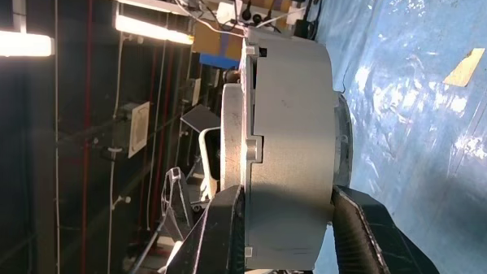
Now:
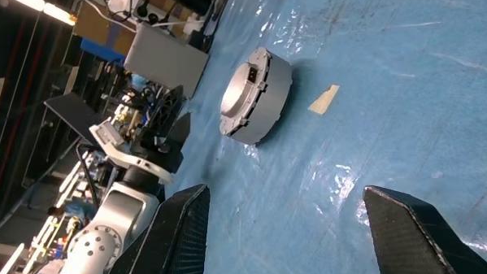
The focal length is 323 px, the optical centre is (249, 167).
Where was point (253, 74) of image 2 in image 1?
moved
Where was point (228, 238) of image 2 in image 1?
hidden
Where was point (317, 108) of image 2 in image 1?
[456, 80]
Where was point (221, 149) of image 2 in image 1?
hidden
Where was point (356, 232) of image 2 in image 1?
out of view
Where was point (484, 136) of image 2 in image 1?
out of view
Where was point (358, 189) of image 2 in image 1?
out of view
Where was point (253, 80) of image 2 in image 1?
moved
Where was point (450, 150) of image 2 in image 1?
out of view
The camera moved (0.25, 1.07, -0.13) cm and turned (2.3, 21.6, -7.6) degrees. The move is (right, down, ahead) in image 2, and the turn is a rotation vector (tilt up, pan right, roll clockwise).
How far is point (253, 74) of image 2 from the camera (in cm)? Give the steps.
Same point in image 1: it moved, so can't triangulate
Depth by eye: about 28.9 cm
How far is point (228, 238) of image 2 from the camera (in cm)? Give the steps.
Same point in image 1: hidden, so can't triangulate
Depth by eye: about 31.0 cm
